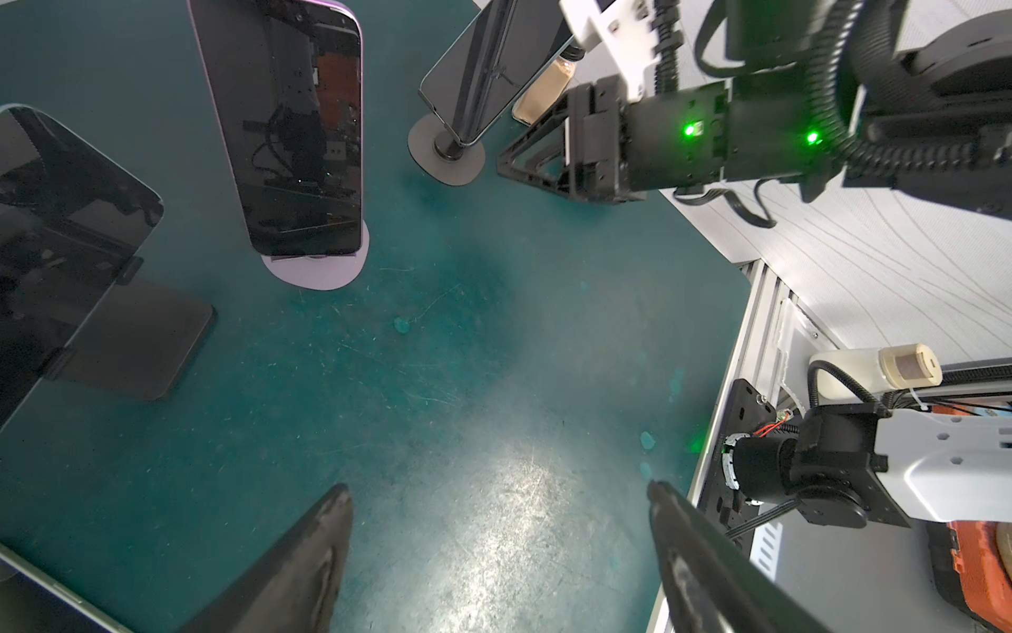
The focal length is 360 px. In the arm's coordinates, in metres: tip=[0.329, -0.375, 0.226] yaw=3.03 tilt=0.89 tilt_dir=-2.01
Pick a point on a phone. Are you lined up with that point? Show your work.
Phone: at (279, 49)
Where the gripper would land if lowered straight down: (396, 469)
Offset right in the picture: about -0.093 m
Offset up in the picture: about 0.184 m
Picture right, in the arm's axes = (cos(yaw), sin(yaw)) = (cos(3.03), sin(3.03)) = (-0.994, 0.111)
Picture up, in the arm's axes = (-sin(yaw), cos(yaw)) = (-0.111, -0.994)
Move = offset right * picture right + offset up * picture up = -0.093 * (-0.994, 0.111) + 0.184 * (-0.111, -0.994) = (0.072, -0.193) m
Target = tip + move = (0.329, -0.375) + (0.072, -0.193) = (0.401, -0.568) m
Length of the move = sqrt(0.072^2 + (-0.193)^2) = 0.206 m
Lined up (within 0.02 m)? 0.206 >= 0.02, so no
